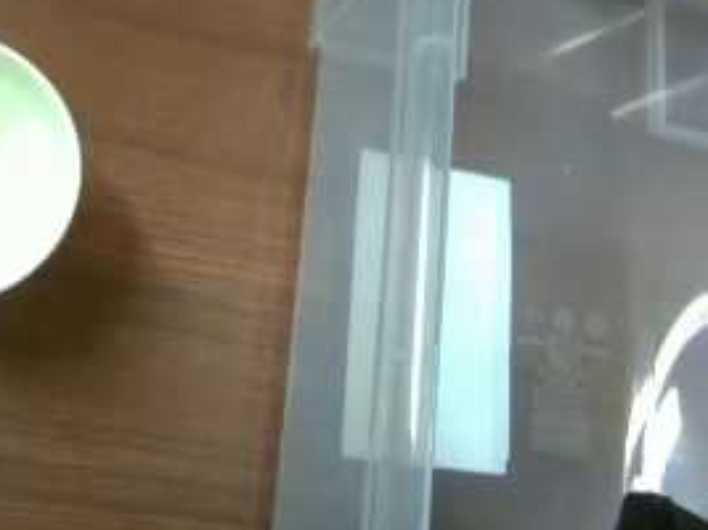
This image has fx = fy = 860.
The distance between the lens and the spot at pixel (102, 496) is 11.6 in.
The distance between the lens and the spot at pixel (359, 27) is 11.4 in.
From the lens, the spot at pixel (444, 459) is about 13.7 in away.
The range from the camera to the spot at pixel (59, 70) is 12.5 in.
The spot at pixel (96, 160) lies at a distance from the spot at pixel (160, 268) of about 1.9 in.
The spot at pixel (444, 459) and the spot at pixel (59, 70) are 8.4 in apart.
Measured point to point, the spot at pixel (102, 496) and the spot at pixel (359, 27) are 7.3 in apart.
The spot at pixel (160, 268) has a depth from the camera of 12.5 in.
